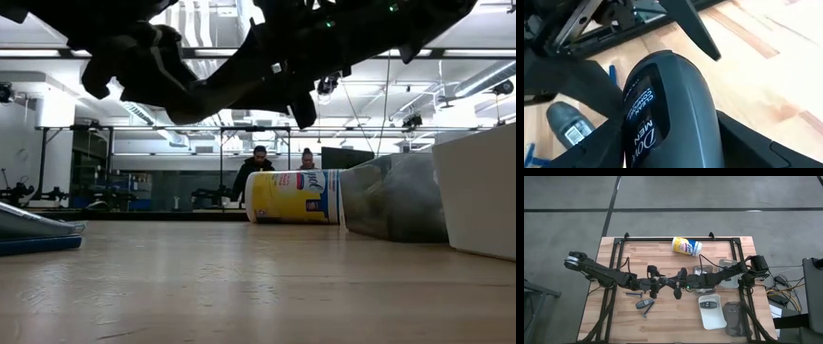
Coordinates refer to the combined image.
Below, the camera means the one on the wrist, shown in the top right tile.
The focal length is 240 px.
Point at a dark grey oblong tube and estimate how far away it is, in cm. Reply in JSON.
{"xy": [668, 139], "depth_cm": 7.6}
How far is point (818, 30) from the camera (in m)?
0.35
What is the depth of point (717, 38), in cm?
41.0
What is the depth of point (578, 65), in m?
0.16
